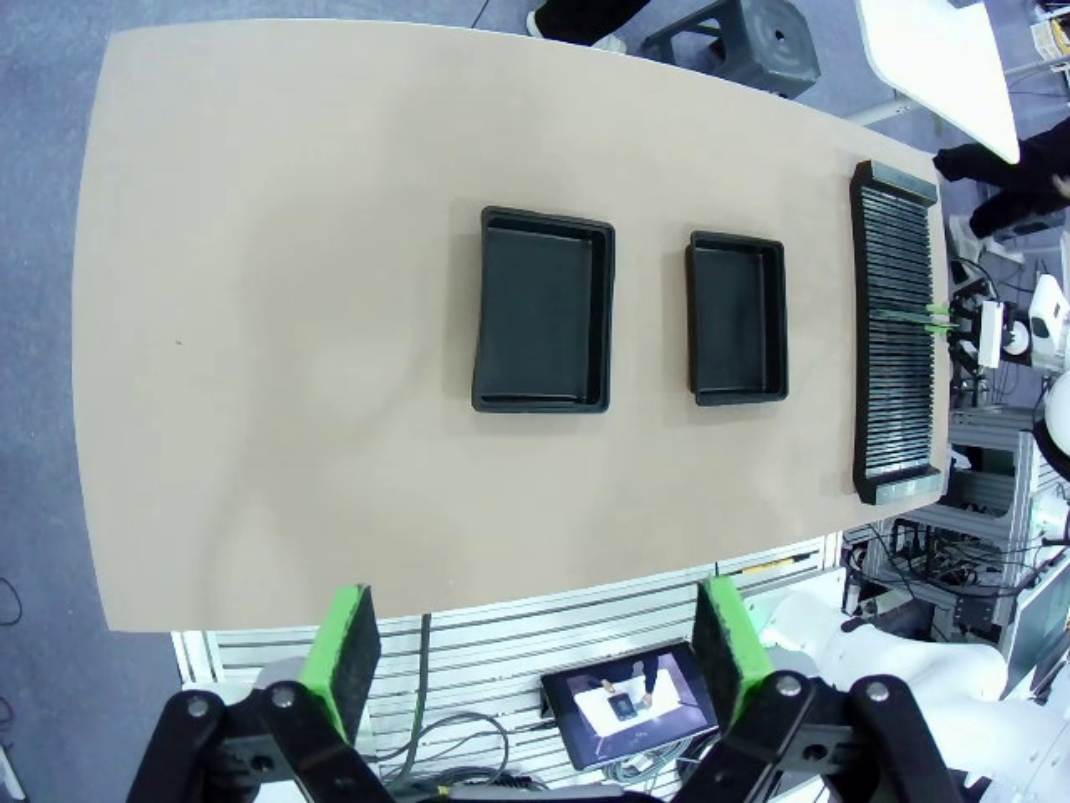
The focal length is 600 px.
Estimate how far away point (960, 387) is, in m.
2.152
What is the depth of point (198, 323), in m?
0.477
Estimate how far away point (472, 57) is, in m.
0.541
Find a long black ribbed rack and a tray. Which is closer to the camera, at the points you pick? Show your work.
Long black ribbed rack: at (890, 199), depth ≈ 74.1 cm
Tray: at (547, 263), depth ≈ 58.8 cm
Compare the depths: 58.8 < 74.1
Answer: tray
